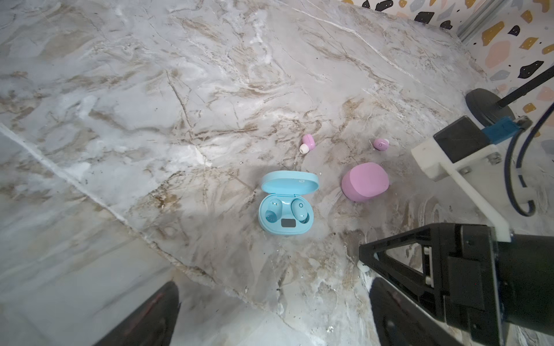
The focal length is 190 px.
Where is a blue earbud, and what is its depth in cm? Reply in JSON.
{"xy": [299, 208], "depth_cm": 20.0}
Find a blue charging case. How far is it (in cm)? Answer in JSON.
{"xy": [278, 213], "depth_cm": 20.0}
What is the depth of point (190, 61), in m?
0.27
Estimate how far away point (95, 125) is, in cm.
20.4
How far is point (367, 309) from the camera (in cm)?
20.1
